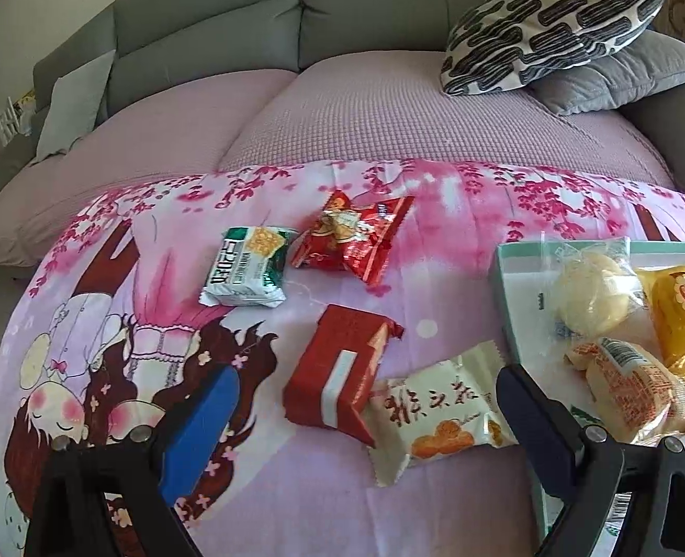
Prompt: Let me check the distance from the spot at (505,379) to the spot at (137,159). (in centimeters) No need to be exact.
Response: 64 cm

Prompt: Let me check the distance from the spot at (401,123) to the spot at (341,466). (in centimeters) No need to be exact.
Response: 38 cm

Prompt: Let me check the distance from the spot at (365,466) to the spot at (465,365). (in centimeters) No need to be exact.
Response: 8 cm

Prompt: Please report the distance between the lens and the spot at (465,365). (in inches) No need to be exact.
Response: 7 in

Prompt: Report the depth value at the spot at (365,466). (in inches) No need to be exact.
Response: 6 in

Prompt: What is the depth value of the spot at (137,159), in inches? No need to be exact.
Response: 19 in

